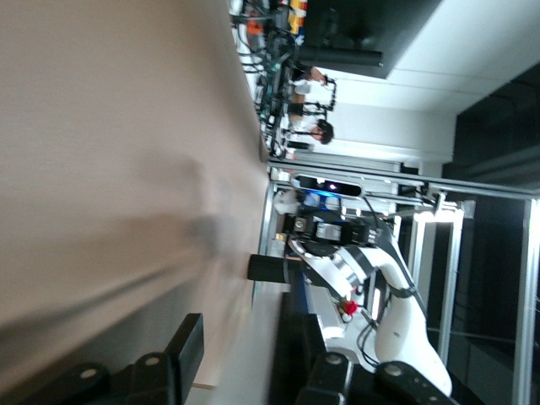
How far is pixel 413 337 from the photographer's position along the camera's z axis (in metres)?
0.659

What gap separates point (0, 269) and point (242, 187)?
0.704m

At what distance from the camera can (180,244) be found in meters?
0.406

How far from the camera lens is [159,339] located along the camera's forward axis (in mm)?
374

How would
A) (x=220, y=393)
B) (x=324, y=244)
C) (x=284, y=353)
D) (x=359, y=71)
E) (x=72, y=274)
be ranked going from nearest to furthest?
(x=72, y=274) → (x=284, y=353) → (x=220, y=393) → (x=324, y=244) → (x=359, y=71)

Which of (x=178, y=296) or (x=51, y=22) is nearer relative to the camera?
(x=51, y=22)

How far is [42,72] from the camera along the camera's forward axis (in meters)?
0.158

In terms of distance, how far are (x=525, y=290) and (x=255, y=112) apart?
4.991 feet

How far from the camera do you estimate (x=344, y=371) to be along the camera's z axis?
10.8 cm

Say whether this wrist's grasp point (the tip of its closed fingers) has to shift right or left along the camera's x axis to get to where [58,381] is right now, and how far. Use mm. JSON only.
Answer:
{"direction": "left", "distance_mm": 57}

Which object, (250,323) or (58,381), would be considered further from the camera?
(250,323)

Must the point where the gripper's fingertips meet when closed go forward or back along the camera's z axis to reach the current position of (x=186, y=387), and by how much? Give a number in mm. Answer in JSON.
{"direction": "back", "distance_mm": 34}

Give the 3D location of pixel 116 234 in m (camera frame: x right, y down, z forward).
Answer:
(-0.120, 0.022, 0.251)

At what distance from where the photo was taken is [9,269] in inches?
6.08

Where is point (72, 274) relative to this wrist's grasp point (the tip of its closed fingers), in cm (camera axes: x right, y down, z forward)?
(-11.4, -2.0, 3.7)

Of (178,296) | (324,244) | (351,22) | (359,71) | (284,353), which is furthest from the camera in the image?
(359,71)

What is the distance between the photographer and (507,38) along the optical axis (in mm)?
3294

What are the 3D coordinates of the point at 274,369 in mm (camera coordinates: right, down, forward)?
(1, 107, 214)

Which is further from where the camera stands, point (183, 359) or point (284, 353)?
point (284, 353)

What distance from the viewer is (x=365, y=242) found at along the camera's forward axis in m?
0.456

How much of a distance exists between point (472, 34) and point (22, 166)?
13.690ft

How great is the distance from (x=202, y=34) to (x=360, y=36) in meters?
0.719

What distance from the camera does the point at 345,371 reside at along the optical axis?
0.355 ft

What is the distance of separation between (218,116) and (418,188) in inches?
46.77

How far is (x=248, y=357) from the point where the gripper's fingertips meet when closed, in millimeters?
131

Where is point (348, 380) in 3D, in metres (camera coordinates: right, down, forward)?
(0.024, 0.056, 0.104)
